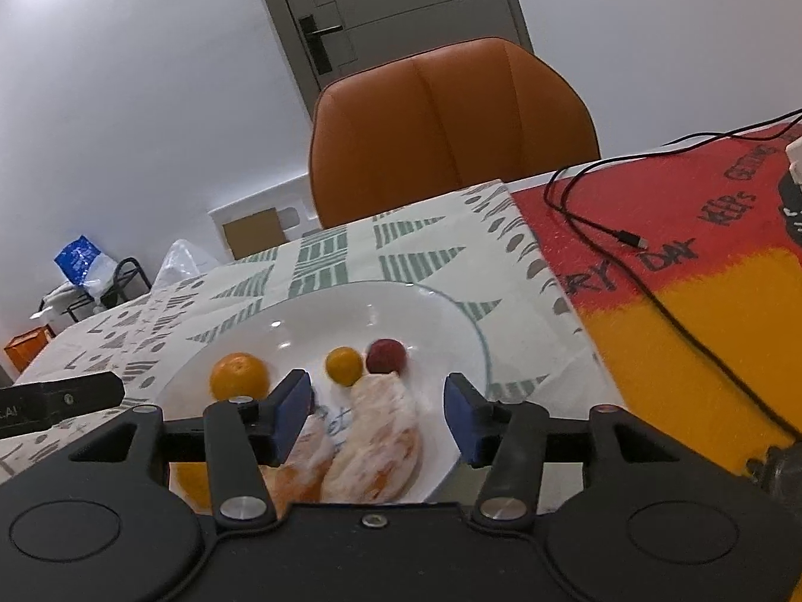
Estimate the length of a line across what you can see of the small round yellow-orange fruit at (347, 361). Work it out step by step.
True size: about 2.3 cm
Edges: (331, 378), (357, 352)
Size in pixels = sqrt((357 - 331)^2 + (378 - 352)^2) = 37 px
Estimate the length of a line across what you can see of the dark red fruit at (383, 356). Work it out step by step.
True size: about 2.4 cm
Edges: (366, 356), (406, 356)
Size in pixels = 406 - 366 = 40 px
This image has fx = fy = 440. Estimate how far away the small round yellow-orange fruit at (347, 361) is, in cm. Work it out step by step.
Distance from the camera = focal length * true size / size in pixels = 440 * 2.3 / 37 = 27.4 cm
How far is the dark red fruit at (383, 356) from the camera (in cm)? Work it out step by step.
Distance from the camera = focal length * true size / size in pixels = 440 * 2.4 / 40 = 26.4 cm
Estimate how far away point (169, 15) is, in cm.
137.5
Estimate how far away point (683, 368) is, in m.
0.192
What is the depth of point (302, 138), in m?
1.633
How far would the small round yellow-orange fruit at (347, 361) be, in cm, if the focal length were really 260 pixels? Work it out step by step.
Distance from the camera = focal length * true size / size in pixels = 260 * 2.3 / 37 = 16.2 cm
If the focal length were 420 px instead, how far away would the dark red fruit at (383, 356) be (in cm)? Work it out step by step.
Distance from the camera = focal length * true size / size in pixels = 420 * 2.4 / 40 = 25.2 cm
